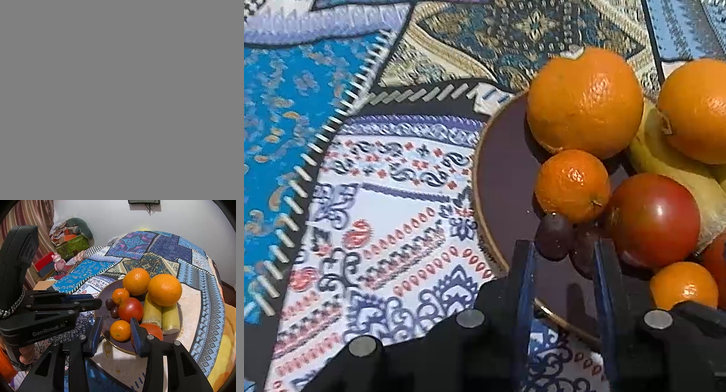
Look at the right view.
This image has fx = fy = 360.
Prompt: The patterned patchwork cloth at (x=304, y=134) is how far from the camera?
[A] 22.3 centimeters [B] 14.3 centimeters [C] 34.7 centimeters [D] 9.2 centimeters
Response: A

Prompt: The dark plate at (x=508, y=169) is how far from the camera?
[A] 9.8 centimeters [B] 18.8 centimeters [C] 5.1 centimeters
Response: B

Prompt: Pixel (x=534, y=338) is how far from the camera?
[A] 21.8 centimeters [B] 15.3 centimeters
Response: B

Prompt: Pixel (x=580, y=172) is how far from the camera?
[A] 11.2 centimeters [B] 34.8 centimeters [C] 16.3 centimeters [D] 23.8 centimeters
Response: C

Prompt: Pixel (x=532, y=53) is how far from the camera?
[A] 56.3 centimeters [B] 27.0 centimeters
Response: B

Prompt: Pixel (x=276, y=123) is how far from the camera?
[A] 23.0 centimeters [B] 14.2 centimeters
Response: A

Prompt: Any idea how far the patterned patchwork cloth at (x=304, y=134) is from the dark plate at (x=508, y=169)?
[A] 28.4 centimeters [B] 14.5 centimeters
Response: B

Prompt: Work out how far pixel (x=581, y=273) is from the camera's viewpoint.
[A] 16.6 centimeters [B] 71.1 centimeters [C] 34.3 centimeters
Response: A

